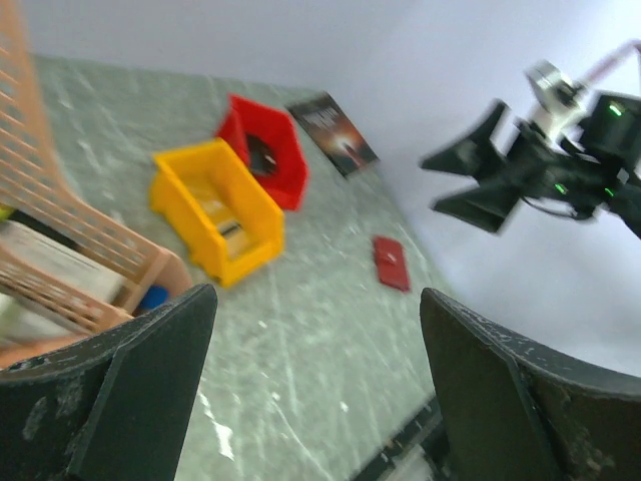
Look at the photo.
What's the camera's distance to pixel (225, 291)?
a) 528 millimetres b) 803 millimetres c) 346 millimetres d) 227 millimetres
a) 528 millimetres
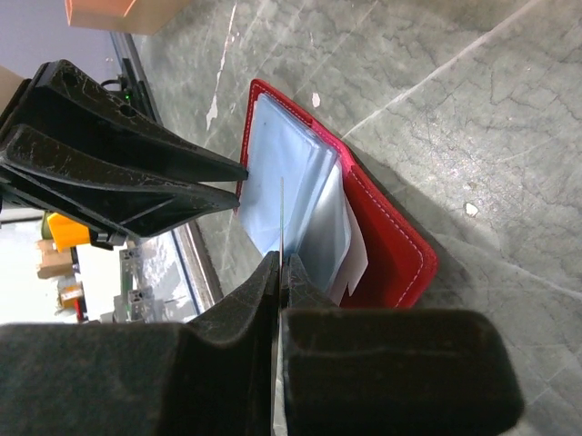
What's the camera's distance to pixel (17, 43)?
a) 1397 millimetres b) 675 millimetres
b) 675 millimetres
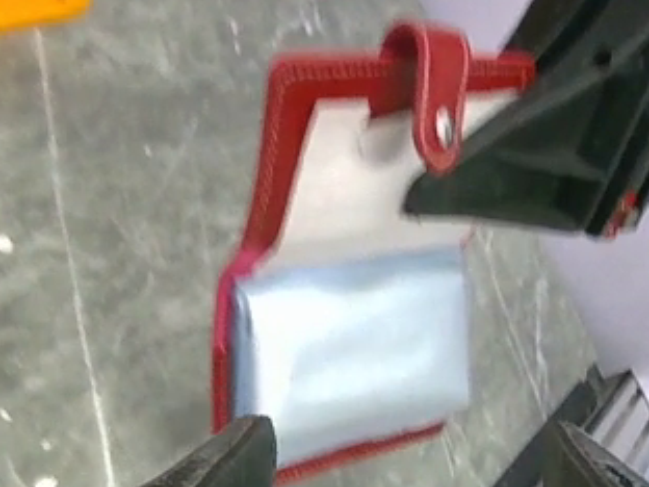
What's the camera's distance to pixel (620, 53)?
a) 418 millimetres b) 268 millimetres
b) 268 millimetres
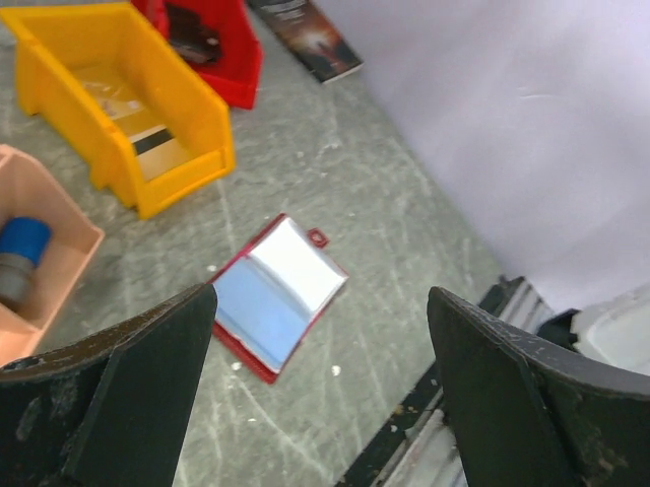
What's the camera's distance to pixel (213, 446)?
a) 580 millimetres b) 304 millimetres c) 1104 millimetres d) 160 millimetres
b) 304 millimetres
